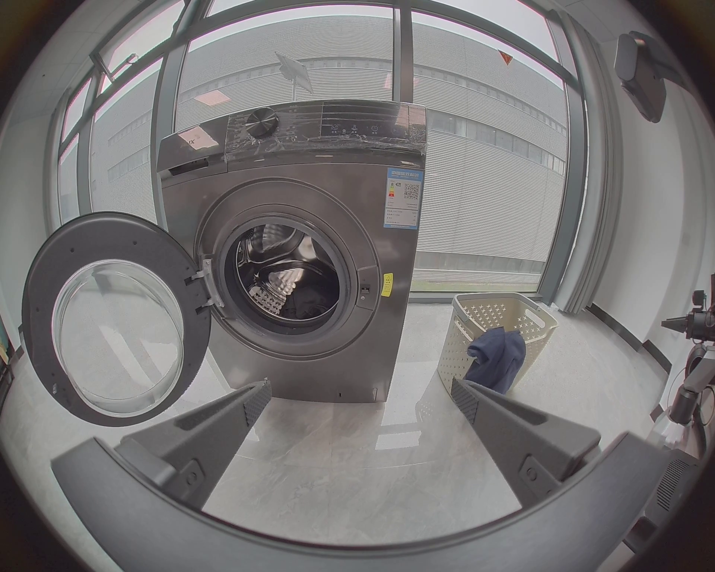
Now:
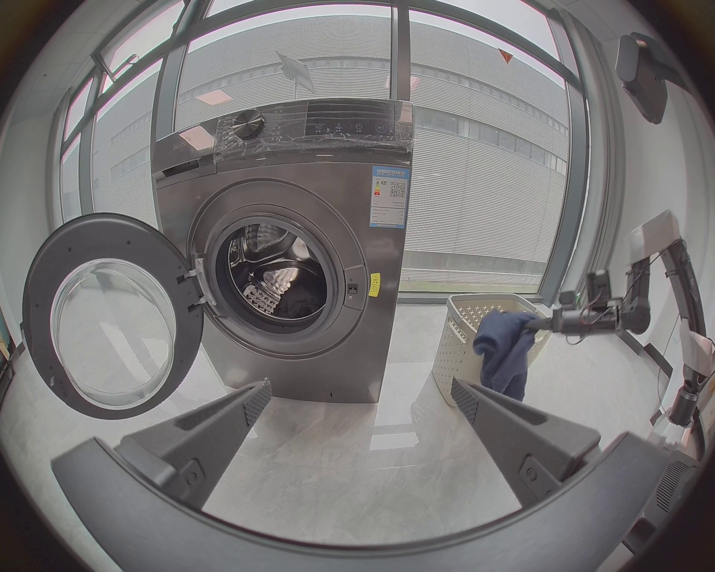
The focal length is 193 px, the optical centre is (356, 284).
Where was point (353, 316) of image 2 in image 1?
[365, 316]
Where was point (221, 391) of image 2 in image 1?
[222, 392]
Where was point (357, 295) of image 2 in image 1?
[369, 295]
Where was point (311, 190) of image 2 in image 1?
[326, 190]
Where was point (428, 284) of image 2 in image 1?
[430, 283]
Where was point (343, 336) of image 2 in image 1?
[355, 336]
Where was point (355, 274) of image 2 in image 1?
[367, 274]
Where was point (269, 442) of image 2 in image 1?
[278, 444]
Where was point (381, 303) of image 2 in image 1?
[393, 303]
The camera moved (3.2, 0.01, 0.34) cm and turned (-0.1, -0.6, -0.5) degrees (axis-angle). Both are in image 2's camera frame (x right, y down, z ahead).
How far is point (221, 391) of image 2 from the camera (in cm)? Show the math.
Same point in image 1: (222, 392)
Lens distortion: too large to triangulate
Depth: about 59.7 cm
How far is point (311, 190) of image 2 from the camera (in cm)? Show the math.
Same point in image 1: (326, 190)
Lens distortion: too large to triangulate
Depth: about 32.5 cm
